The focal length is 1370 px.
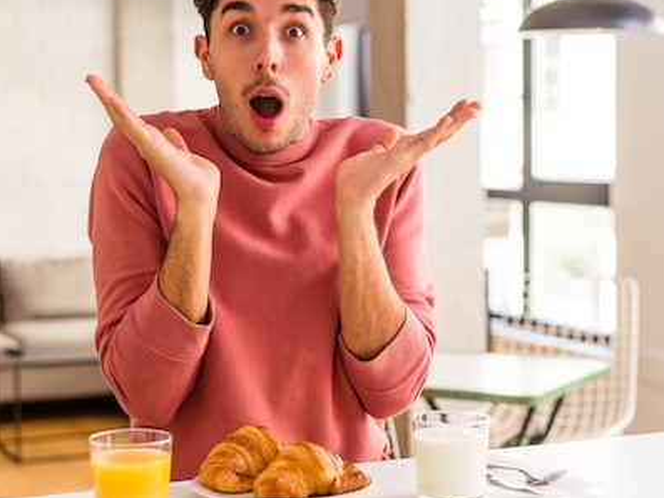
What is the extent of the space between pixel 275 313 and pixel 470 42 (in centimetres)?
295

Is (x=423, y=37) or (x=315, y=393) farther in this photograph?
(x=423, y=37)

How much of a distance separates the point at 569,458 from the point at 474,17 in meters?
3.07

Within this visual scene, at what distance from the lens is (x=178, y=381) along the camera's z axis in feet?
5.30

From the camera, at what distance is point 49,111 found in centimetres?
727

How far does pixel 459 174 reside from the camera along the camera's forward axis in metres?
4.57

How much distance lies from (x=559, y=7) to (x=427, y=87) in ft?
2.54

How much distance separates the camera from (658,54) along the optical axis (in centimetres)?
529

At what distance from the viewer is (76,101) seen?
7354 millimetres

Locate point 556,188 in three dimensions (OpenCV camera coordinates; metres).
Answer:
(1.00, -0.27, 6.08)

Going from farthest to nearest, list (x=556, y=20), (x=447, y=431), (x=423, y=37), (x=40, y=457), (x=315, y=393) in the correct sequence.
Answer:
(x=40, y=457) > (x=423, y=37) > (x=556, y=20) > (x=315, y=393) > (x=447, y=431)

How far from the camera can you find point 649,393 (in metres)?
5.40

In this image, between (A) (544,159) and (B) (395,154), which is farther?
(A) (544,159)

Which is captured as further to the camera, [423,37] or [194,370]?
[423,37]

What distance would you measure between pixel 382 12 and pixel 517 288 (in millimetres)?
2178

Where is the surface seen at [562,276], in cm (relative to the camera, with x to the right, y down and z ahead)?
(103, 12, 613)

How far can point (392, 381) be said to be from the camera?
1655 mm

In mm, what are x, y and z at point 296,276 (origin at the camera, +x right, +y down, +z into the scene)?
(-44, 35, 1726)

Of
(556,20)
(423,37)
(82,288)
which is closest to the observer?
(556,20)

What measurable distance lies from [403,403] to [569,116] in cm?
449

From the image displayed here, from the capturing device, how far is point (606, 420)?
4.45 metres

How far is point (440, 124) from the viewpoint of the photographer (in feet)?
4.94

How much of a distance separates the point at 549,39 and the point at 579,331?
1.58 m
